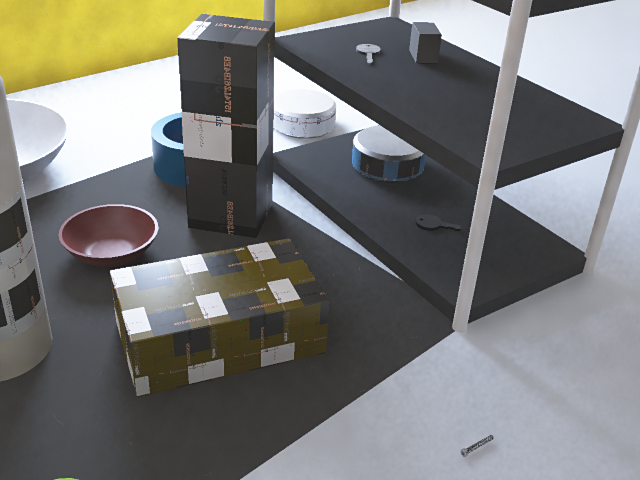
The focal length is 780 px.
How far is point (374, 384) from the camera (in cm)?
64.4
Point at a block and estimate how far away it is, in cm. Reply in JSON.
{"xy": [425, 42], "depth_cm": 79.7}
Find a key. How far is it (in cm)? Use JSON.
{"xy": [368, 51], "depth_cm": 82.3}
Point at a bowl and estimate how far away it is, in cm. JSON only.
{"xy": [108, 234], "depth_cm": 79.6}
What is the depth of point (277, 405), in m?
0.62
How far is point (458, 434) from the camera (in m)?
0.60
